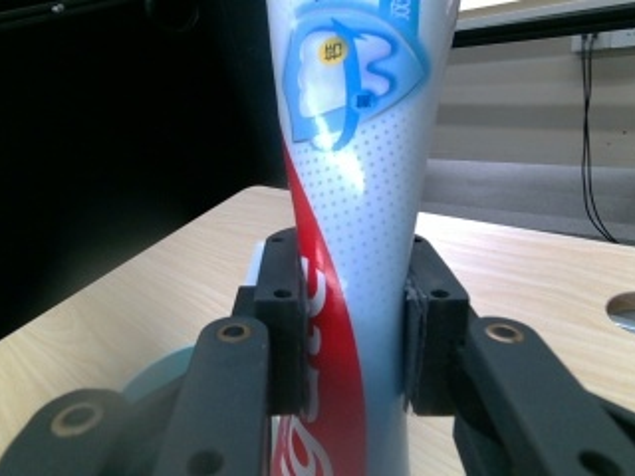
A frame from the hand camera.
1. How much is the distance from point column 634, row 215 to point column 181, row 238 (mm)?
Roughly 1327 mm in a straight line.
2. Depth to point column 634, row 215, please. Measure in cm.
About 129.8 cm from the camera.
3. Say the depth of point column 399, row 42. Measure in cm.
I'd say 7.3 cm.
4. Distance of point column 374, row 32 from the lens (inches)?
Maybe 2.8 in.
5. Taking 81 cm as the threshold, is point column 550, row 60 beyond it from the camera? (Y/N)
Y
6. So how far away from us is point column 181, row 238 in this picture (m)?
0.609 m from the camera.
